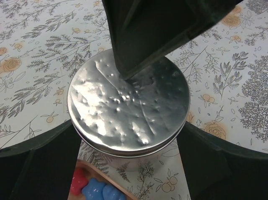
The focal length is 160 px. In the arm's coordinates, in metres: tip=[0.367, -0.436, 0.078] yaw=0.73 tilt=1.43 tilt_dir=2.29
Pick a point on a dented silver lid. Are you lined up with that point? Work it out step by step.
Dented silver lid: pixel (125, 108)
Going straight down, the gripper lands at: (129, 121)
Offset right in the picture ≈ -0.004 m
Offset up in the picture ≈ -0.013 m (measured in the arm's xy plane; from this camera angle, the point appears above the landing spot)
Picture right, in the arm's axes = (cos(yaw), sin(yaw)) = (cos(0.73), sin(0.73)) = (0.745, 0.667)
Picture up, in the arm's axes = (-sin(yaw), cos(yaw)) = (-0.667, 0.745)
Move = offset right × picture right + offset up × picture up = -0.004 × (0.745, 0.667) + (-0.013) × (-0.667, 0.745) = (0.006, -0.012) m
Goal = tip + move = (0.367, -0.436) + (0.006, -0.012) = (0.373, -0.448) m
Length of the move = √(0.006² + (-0.012)²) = 0.013 m
Lined up (within 0.02 m)? 0.013 < 0.02, so yes
